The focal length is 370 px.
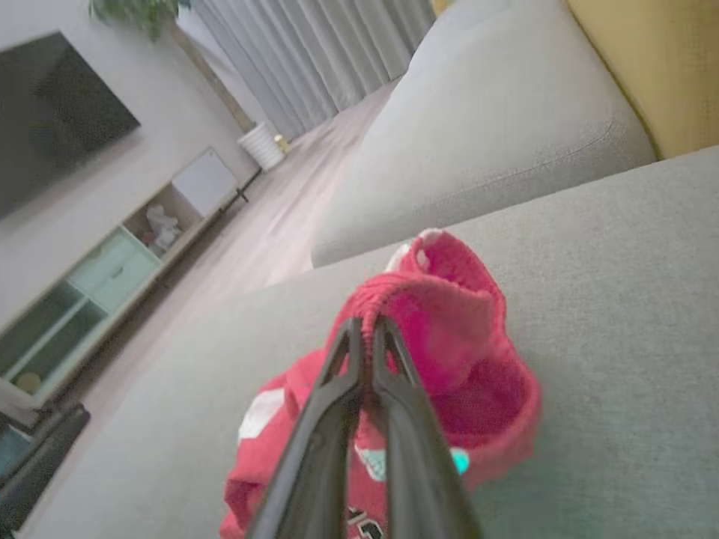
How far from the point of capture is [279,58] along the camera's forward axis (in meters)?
3.752

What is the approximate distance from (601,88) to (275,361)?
1.946ft

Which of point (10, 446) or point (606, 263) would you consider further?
point (10, 446)

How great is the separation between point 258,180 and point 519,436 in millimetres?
3699

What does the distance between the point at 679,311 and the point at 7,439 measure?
2.570m

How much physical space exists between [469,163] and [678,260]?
0.368 meters

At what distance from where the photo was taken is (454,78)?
34.62 inches

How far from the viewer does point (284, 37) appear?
11.864 feet

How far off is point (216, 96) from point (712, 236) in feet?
12.820

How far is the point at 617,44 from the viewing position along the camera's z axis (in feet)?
1.837

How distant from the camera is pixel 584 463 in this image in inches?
6.65

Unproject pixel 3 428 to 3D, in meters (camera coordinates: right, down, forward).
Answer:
(-1.756, 0.779, 1.706)

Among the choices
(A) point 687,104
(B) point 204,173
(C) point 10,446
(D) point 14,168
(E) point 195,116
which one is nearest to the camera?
(A) point 687,104

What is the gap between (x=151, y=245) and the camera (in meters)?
2.477

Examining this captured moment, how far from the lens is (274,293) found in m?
0.547

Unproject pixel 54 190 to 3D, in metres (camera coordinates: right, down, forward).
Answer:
(-1.857, -0.482, 2.257)

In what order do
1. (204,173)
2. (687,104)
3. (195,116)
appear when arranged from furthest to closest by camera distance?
(195,116) → (204,173) → (687,104)

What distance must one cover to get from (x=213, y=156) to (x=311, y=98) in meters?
1.521

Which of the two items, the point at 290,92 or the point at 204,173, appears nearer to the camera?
the point at 204,173

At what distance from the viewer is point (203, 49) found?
3555 mm

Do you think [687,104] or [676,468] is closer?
[676,468]

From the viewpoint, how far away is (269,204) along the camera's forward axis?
2614 millimetres

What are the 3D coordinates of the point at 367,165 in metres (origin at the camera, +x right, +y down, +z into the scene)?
(0.016, -0.213, 0.778)
